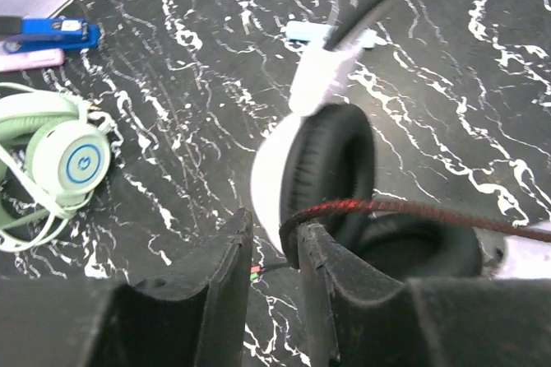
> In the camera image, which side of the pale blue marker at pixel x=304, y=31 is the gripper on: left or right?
Left
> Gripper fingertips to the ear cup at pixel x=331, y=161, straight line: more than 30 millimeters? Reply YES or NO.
YES
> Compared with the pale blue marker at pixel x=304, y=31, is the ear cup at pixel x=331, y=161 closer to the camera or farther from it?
Closer
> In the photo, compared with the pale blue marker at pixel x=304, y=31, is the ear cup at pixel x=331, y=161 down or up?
Down
